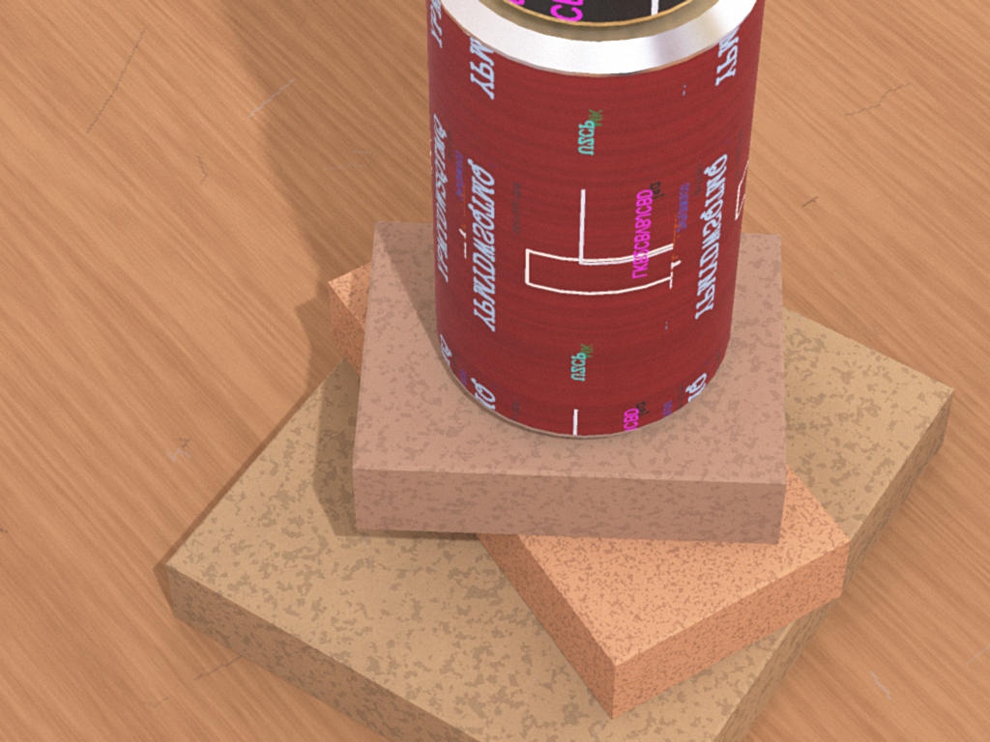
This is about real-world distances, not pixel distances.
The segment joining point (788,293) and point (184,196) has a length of 164 millimetres.
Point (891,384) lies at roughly 677 millimetres from the camera.
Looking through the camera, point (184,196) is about 748 millimetres away.
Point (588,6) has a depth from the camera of 503 millimetres.
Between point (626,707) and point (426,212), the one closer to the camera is point (626,707).
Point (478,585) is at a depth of 641 millimetres.
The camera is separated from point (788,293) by 726 millimetres.
